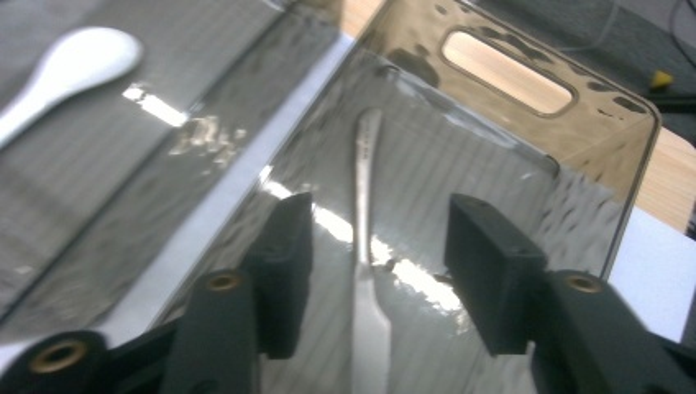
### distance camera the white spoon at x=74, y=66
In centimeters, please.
21.9

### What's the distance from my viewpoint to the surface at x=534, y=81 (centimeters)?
20.7

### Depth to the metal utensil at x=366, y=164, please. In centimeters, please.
23.4

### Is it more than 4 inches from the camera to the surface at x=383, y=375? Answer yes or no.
Yes

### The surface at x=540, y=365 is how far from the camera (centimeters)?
6.7

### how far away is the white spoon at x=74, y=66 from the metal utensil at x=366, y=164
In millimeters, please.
192

